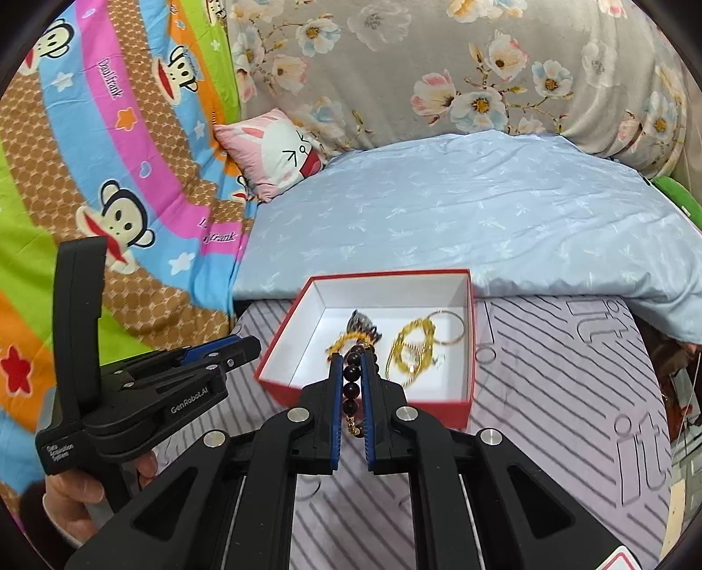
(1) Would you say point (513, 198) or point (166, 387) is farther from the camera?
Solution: point (513, 198)
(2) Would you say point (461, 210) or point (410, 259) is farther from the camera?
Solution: point (461, 210)
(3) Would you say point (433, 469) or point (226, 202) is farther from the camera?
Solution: point (226, 202)
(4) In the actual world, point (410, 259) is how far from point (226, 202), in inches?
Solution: 23.2
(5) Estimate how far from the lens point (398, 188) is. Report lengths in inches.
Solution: 25.8
